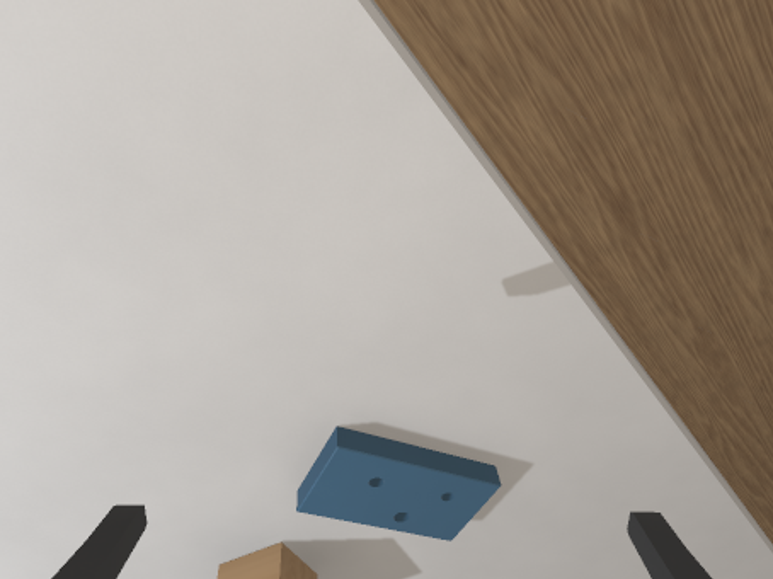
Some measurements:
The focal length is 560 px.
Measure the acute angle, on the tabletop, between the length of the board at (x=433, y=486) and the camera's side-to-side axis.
26°
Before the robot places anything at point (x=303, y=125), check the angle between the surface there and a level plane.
0°
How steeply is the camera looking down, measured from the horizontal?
55°
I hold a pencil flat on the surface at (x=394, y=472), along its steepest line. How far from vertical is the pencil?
90°
